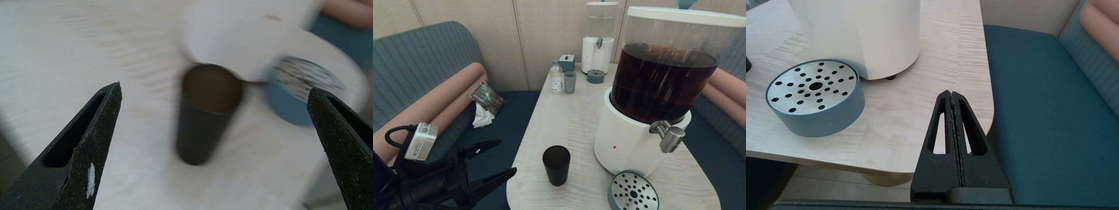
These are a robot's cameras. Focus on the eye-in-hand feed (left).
Operator: How far are the cup at column 203, row 114 and the surface at column 212, row 134 from each other?
A) 0.04 m
B) 0.02 m
Robot: A)
Operator: I'd like the distance from the camera to the surface at column 277, row 146.
A) 0.82 m
B) 0.18 m
C) 0.38 m
Robot: C)
Operator: How distant is the surface at column 358, row 175 from the surface at column 190, row 139?
A) 0.14 m
B) 0.22 m
C) 0.35 m
D) 0.08 m
Robot: B)
Operator: Estimate depth: the cup at column 203, row 114.
A) 0.75 m
B) 0.26 m
C) 0.44 m
D) 1.29 m
Robot: B)
Operator: Between the surface at column 212, row 134 and the surface at column 161, row 122, which is nearer the lens?
A) the surface at column 212, row 134
B) the surface at column 161, row 122
Robot: A)
Operator: Guess how far the surface at column 190, row 139 is from the lens.
A) 0.18 m
B) 0.30 m
Robot: B)
